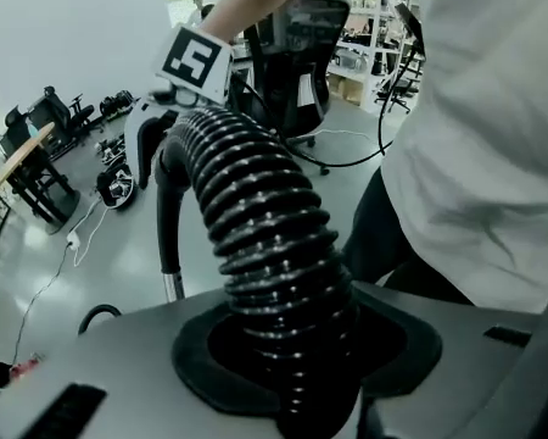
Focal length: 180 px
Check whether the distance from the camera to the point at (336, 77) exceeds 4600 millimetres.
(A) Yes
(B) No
B
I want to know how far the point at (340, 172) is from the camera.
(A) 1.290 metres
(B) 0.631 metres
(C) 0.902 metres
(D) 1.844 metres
A
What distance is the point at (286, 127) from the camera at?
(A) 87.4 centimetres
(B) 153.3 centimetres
A
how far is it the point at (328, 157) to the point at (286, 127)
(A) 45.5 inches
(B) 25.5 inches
B
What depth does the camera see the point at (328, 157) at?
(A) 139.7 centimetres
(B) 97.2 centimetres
A
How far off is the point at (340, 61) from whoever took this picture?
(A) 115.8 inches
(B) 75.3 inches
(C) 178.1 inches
B
